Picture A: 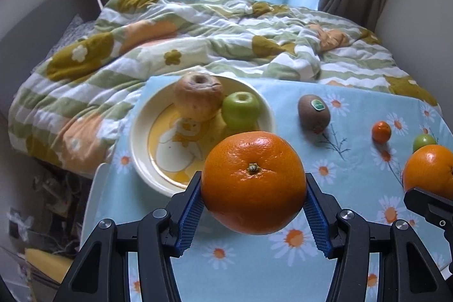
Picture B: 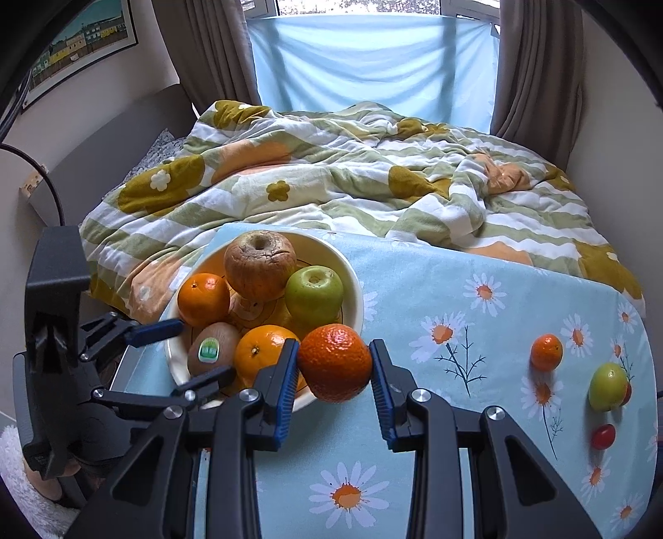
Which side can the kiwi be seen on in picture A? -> Right.
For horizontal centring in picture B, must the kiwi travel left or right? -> Right.
